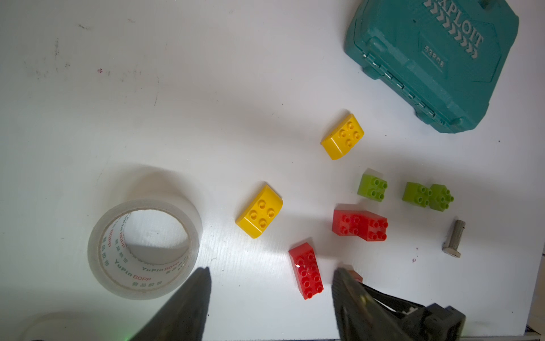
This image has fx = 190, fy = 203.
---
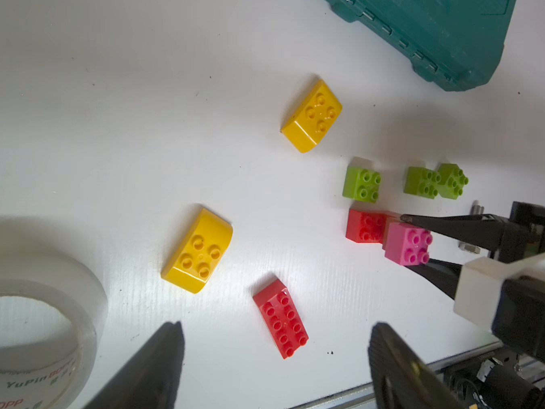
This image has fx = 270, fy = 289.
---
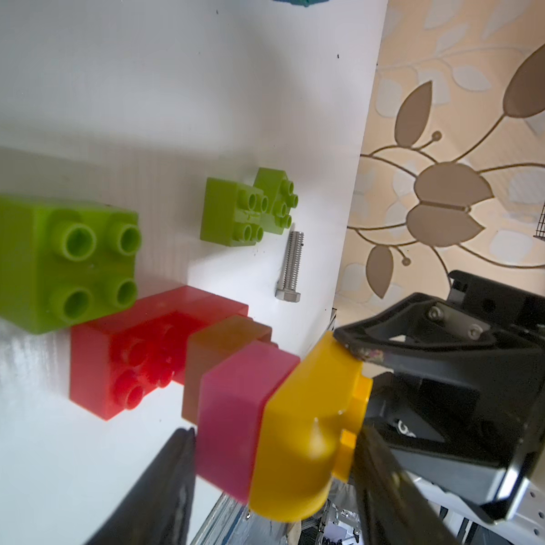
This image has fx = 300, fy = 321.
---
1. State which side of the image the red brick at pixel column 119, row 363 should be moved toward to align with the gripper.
right
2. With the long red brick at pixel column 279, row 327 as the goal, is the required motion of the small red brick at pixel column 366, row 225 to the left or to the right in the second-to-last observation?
left
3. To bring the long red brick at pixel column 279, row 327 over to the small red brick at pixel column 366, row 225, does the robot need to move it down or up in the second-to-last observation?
up
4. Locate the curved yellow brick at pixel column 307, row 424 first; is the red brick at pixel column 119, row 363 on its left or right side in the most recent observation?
left
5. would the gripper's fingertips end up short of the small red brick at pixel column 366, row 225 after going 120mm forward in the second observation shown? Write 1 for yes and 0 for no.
1
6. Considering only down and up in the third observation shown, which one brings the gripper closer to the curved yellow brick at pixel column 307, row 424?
up
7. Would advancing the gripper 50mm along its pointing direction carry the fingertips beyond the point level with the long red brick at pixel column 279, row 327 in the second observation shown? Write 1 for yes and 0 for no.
0
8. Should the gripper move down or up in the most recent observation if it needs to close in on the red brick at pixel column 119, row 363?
up
